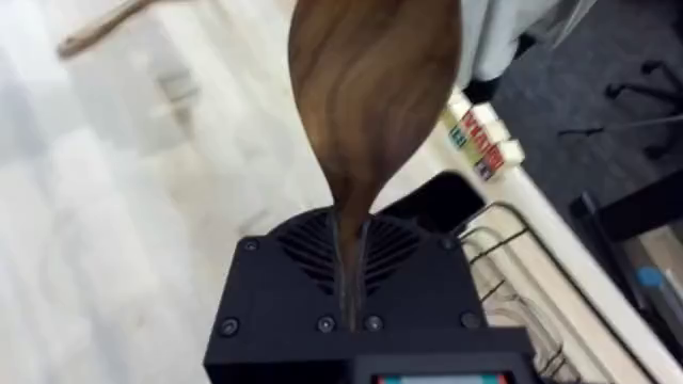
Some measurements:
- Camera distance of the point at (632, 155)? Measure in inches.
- About 78.8in from the camera.
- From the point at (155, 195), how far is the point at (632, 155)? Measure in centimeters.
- 230.2cm
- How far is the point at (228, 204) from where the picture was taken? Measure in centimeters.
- I'd say 45.7cm.
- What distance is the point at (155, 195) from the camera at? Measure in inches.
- Maybe 17.4in.
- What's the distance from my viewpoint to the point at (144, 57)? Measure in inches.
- It's 20.2in away.
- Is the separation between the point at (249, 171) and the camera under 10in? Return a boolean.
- false
